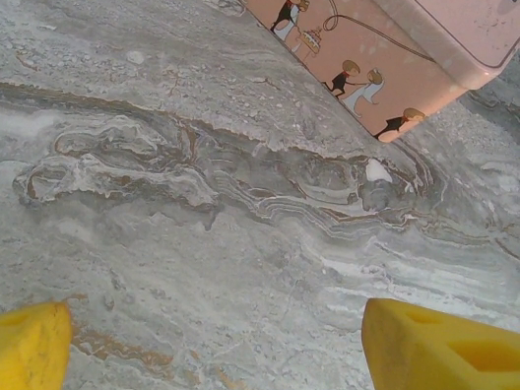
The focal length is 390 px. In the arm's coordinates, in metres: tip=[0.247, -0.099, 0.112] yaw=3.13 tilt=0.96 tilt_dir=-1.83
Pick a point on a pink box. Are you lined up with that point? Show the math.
Pink box: at (403, 24)
Going straight down, the gripper lands at: (143, 347)
Gap right in the image: about 0.122 m
Gap up in the image: about 0.167 m
Image right, in the arm's axes = (cos(yaw), sin(yaw)) = (cos(3.13), sin(3.13)) = (-1.000, 0.012)
Image up, in the arm's axes = (-sin(yaw), cos(yaw)) = (-0.012, -1.000)
Move = gap right * image right + gap up * image up = 0.122 * (-1.000, 0.012) + 0.167 * (-0.012, -1.000) = (-0.124, -0.166) m
Target = tip + move = (0.247, -0.099) + (-0.124, -0.166) = (0.123, -0.265) m
Length of the move = sqrt((-0.124)^2 + (-0.166)^2) = 0.207 m
Lined up (within 0.02 m)? 0.207 >= 0.02, so no
